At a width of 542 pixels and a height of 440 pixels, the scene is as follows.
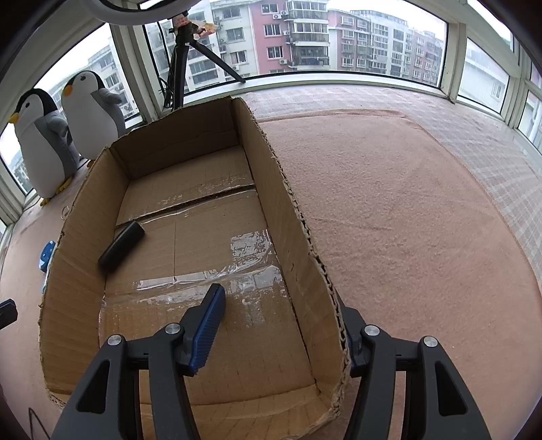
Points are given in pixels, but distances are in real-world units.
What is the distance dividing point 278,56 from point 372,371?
532mm

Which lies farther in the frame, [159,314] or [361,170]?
[361,170]

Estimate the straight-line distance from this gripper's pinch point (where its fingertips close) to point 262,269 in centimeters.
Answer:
1.5

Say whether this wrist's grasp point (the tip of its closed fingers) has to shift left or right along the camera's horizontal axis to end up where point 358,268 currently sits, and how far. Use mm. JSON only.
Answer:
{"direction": "right", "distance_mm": 58}

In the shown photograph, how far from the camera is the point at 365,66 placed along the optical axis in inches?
14.75

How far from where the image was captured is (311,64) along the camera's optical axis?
367mm

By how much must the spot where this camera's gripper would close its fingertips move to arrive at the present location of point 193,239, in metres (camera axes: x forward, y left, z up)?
(0.026, 0.062, 0.031)

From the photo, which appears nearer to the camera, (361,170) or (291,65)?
(361,170)

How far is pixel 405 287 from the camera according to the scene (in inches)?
4.68

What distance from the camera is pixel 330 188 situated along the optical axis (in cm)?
17.6

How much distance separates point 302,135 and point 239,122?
8.0 centimetres

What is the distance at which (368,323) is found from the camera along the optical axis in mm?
110

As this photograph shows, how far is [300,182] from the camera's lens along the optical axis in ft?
0.602

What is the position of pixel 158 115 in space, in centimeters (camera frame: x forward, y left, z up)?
(35.6, 24.7, 25.8)

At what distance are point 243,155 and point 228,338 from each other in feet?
0.570

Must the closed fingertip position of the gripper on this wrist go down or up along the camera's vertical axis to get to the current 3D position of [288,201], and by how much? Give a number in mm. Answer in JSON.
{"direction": "up", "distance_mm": 51}

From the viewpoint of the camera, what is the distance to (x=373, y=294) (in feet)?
0.395

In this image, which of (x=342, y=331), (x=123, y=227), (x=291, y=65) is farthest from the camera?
(x=291, y=65)

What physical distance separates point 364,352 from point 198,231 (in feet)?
0.465

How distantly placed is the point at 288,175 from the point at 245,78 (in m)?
0.352

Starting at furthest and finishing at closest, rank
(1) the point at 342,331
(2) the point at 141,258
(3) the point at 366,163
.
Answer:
(3) the point at 366,163 > (2) the point at 141,258 > (1) the point at 342,331

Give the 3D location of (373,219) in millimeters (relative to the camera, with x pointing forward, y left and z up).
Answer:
(153, -81, 11)

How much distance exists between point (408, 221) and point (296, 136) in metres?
0.161

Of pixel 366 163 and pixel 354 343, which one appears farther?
pixel 366 163

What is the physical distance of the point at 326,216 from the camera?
15.9 centimetres

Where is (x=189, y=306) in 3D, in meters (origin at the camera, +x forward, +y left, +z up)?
(0.123, 0.053, -0.048)

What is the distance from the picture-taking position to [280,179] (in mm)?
99
